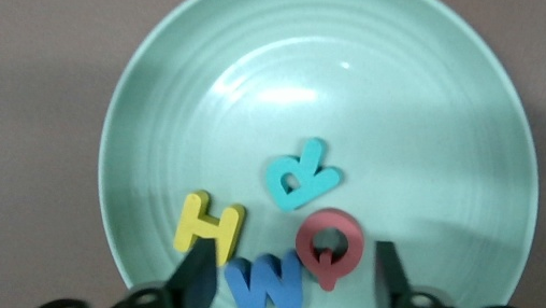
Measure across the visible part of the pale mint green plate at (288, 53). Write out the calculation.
Actual span ≈ 19.7 cm
Edge pixels: (112, 250), (507, 78)
Span in the image = √((507 − 112)² + (250 − 78)²) = 431 px
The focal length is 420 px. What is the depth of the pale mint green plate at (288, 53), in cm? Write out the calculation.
Depth = focal length × actual span ÷ span in the image = 420 × 19.7 ÷ 431 = 19.2 cm
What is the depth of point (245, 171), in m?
0.212
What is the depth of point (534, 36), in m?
0.195
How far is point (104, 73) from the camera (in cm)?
22.7
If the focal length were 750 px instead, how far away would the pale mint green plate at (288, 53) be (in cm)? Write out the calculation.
Depth = focal length × actual span ÷ span in the image = 750 × 19.7 ÷ 431 = 34.3 cm
